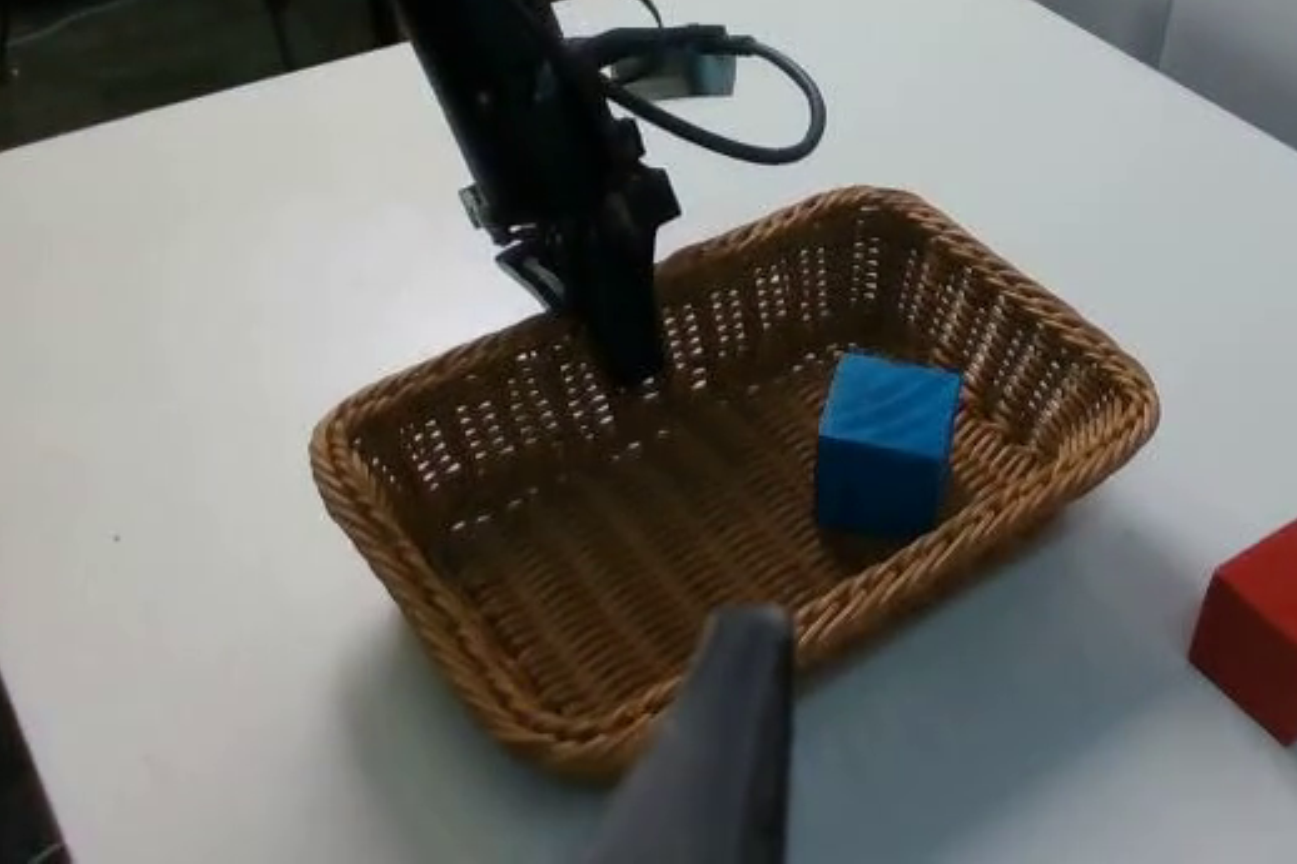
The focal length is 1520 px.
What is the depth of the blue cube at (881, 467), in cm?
60.6
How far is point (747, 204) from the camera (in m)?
0.824
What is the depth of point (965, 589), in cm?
60.8
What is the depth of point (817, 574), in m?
0.602
